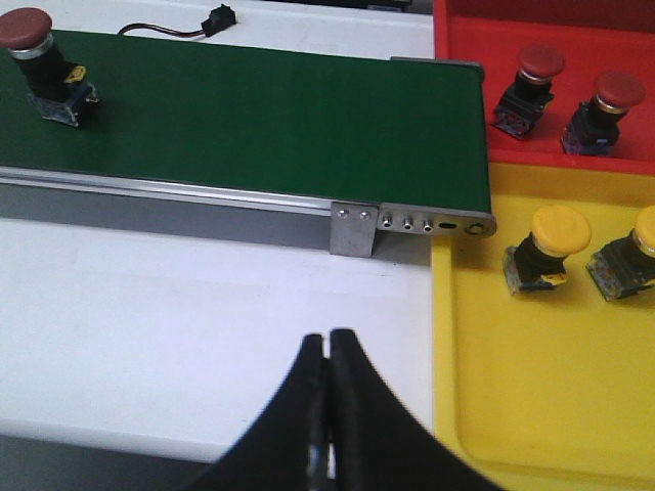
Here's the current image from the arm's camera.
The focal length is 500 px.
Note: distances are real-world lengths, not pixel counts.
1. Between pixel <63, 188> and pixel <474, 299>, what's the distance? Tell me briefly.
Looks like 12.4 inches.
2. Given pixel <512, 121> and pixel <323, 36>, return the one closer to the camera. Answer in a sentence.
I'd say pixel <512, 121>.
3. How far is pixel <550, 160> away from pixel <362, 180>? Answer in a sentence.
I get 6.7 inches.
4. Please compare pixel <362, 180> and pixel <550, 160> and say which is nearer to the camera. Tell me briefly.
Pixel <362, 180>.
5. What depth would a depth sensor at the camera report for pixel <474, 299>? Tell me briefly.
Somewhere near 15.0 inches.
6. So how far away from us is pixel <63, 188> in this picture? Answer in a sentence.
It's roughly 14.6 inches from the lens.
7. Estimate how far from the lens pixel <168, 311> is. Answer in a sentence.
Pixel <168, 311> sits about 14.8 inches away.
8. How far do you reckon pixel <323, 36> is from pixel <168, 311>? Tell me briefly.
roughly 13.7 inches
